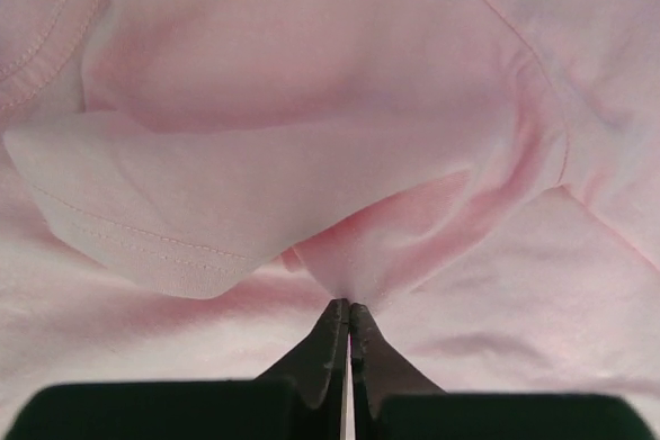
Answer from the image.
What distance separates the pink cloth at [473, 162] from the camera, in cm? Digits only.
17

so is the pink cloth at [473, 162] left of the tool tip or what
No.

